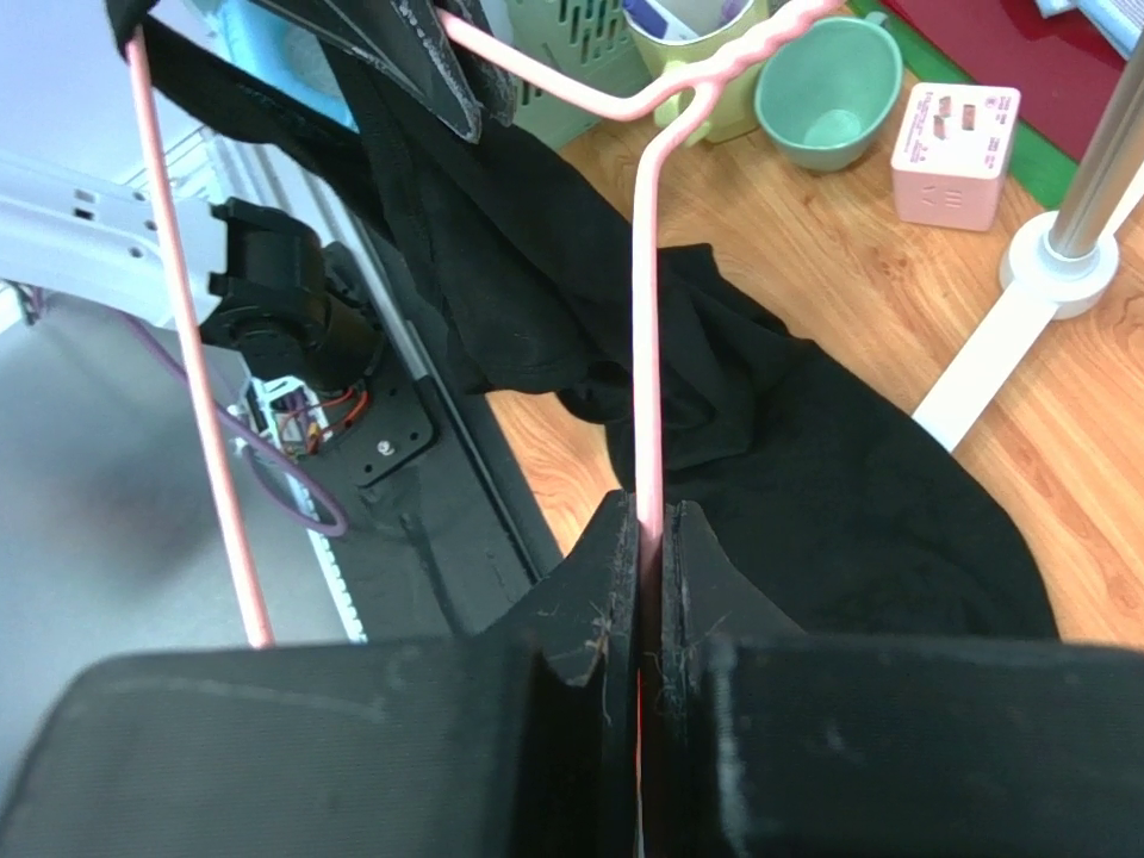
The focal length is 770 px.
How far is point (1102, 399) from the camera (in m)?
0.429
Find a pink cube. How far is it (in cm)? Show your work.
Pixel: (959, 114)
Endpoints: (939, 225), (963, 84)
Apparent size = √((963 - 939)² + (225 - 84)²) = 143 px
True size ≈ 8.0 cm
Distance = focal length · true size / apparent size = 770 · 8.0 / 143 = 43.1 cm
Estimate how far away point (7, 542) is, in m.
0.615
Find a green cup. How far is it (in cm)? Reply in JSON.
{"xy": [832, 79], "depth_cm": 50.4}
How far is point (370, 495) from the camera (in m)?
0.535
